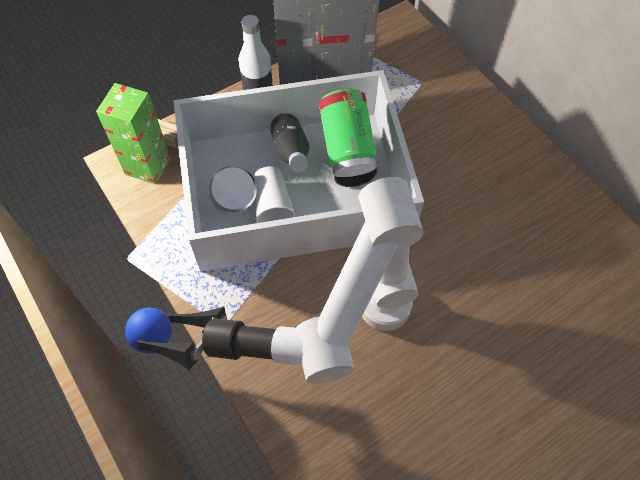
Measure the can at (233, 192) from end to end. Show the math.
Physical size ≈ 8.7 cm
Opposite edges: (233, 166), (233, 214)
Apparent size = 214 − 166 = 48 px
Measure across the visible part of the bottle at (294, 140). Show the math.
Physical size ≈ 5.5 cm
Opposite edges: (276, 148), (305, 136)
Apparent size = √((305 − 276)² + (148 − 136)²) = 31 px
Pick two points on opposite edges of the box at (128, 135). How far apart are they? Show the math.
Physical size ≈ 9.3 cm
Opposite edges: (111, 144), (158, 122)
Apparent size = √((158 − 111)² + (144 − 122)²) = 52 px
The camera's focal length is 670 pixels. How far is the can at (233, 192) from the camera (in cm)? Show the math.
Depth = focal length × physical size ÷ apparent size = 670 × 8.7 ÷ 48 = 121.4 cm
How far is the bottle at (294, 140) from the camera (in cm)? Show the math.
Depth = focal length × physical size ÷ apparent size = 670 × 5.5 ÷ 31 = 118.9 cm
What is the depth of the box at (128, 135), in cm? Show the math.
Depth = focal length × physical size ÷ apparent size = 670 × 9.3 ÷ 52 = 119.8 cm
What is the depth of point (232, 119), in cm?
129.8
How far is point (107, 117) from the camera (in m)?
1.135
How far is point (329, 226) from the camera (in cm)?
114.5
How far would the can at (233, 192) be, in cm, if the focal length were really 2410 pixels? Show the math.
Depth = focal length × physical size ÷ apparent size = 2410 × 8.7 ÷ 48 = 436.8 cm
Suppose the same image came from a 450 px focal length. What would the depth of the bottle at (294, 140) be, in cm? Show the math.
Depth = focal length × physical size ÷ apparent size = 450 × 5.5 ÷ 31 = 79.8 cm
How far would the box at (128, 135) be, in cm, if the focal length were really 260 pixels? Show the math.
Depth = focal length × physical size ÷ apparent size = 260 × 9.3 ÷ 52 = 46.5 cm
